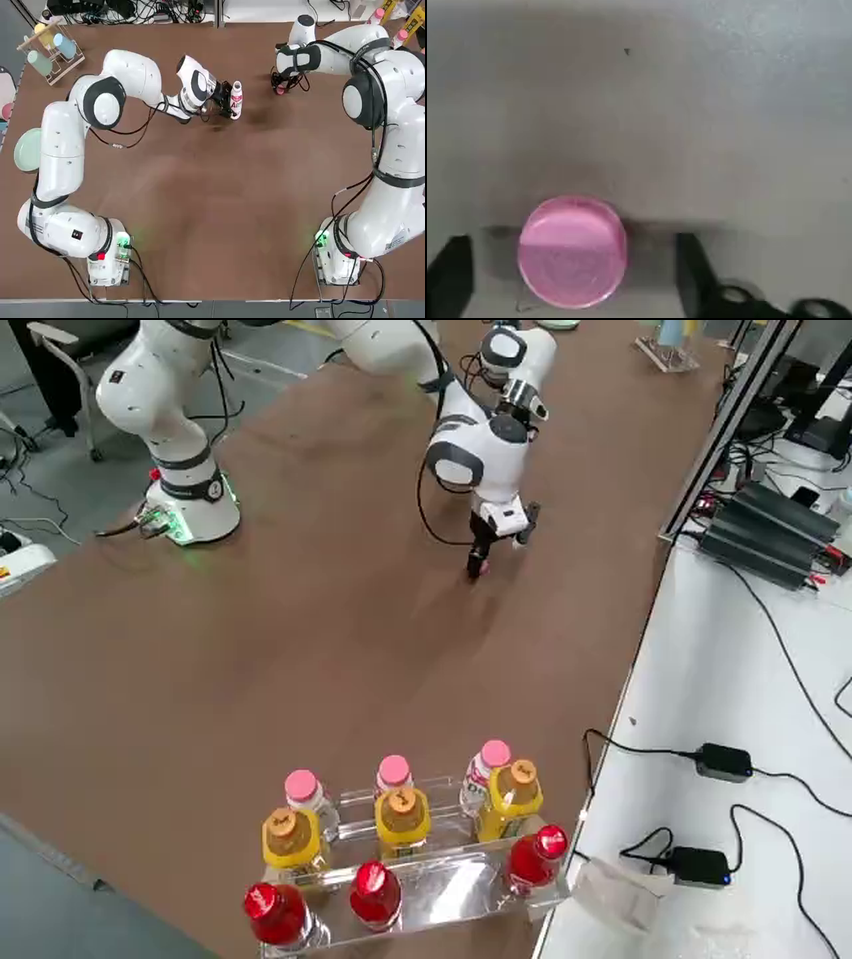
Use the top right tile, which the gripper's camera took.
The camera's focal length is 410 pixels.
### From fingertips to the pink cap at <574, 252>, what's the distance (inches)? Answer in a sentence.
Distance is 0.5 in.

